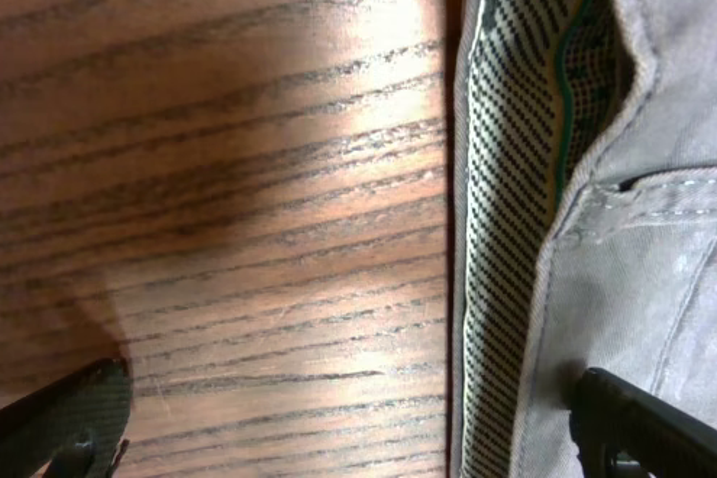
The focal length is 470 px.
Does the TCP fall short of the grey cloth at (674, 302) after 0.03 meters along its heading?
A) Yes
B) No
B)

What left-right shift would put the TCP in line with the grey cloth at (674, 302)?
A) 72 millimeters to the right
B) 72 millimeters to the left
A)

